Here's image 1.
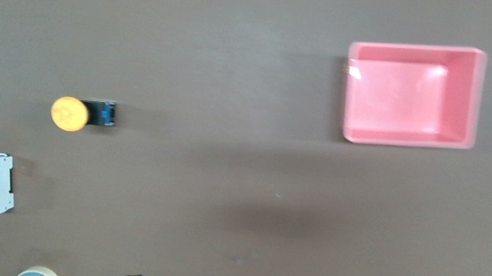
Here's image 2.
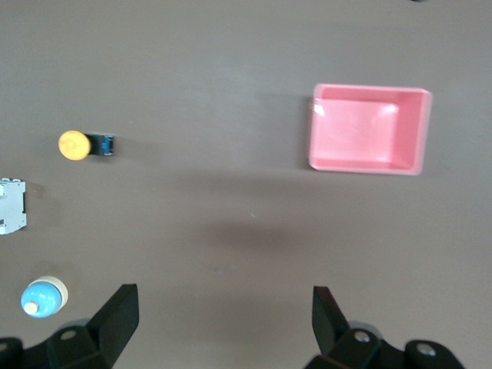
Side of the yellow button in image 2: left.
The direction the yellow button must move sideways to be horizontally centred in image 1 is right.
